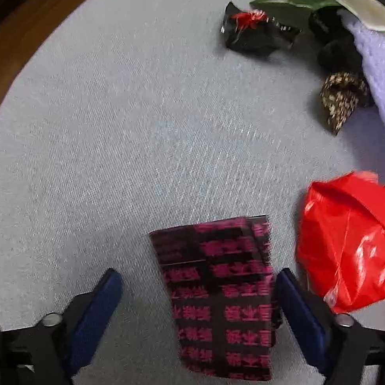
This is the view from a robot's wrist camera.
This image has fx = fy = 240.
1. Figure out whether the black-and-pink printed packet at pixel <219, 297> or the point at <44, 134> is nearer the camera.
the black-and-pink printed packet at pixel <219, 297>
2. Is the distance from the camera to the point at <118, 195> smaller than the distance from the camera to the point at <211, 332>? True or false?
false
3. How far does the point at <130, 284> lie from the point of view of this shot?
9.8 cm
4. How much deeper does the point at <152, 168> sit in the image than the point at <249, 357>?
3.9 cm
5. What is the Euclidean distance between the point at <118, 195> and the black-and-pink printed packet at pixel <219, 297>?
6.3 cm
